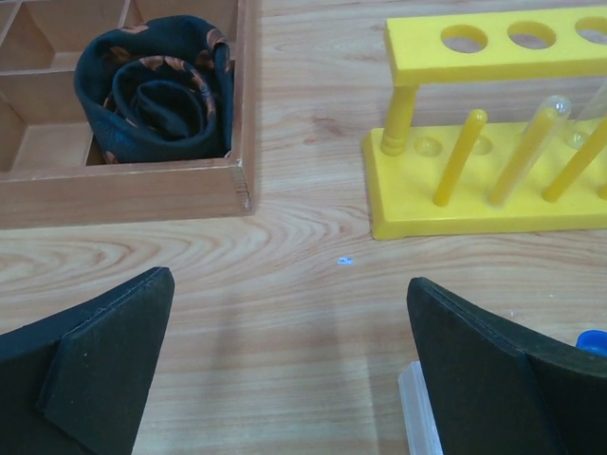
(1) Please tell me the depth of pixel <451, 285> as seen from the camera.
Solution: Close to 229 millimetres.
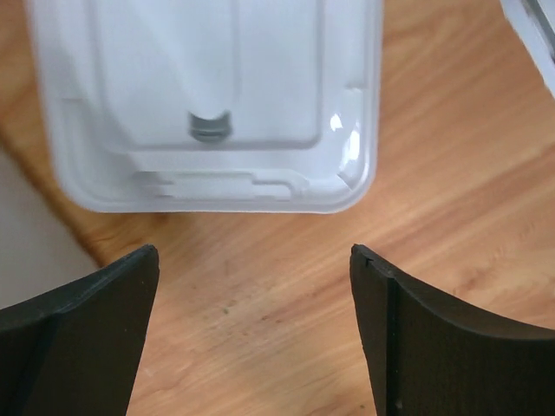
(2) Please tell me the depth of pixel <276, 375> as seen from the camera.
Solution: Close to 301 millimetres.
